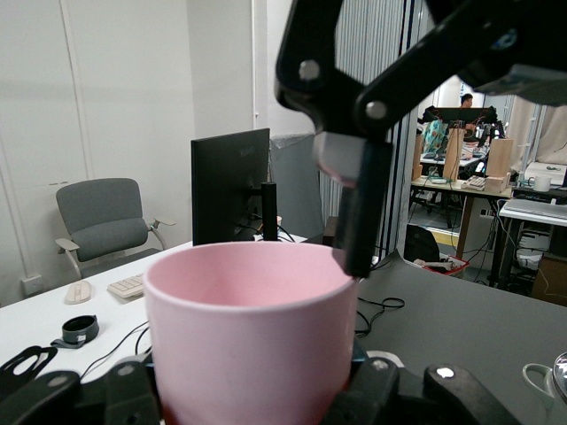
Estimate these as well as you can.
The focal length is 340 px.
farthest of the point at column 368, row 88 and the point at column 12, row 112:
the point at column 12, row 112
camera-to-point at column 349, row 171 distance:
0.104 m
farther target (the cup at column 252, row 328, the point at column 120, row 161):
the point at column 120, row 161
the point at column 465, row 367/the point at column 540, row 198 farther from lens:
the point at column 540, row 198
